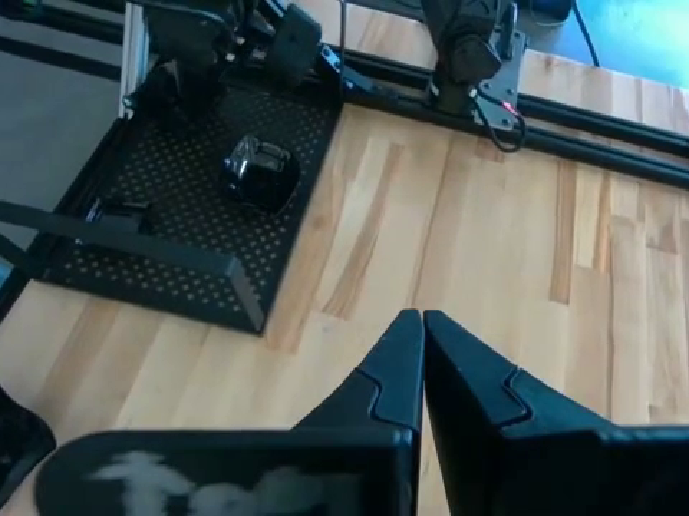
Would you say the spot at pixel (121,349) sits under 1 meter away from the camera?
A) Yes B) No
A
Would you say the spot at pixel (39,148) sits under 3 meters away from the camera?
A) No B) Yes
B
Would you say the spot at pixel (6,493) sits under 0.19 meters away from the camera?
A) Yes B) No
B
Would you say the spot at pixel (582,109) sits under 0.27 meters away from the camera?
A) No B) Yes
A
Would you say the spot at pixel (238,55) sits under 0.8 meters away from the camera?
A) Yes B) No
A
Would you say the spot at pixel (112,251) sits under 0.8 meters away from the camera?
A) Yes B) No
A
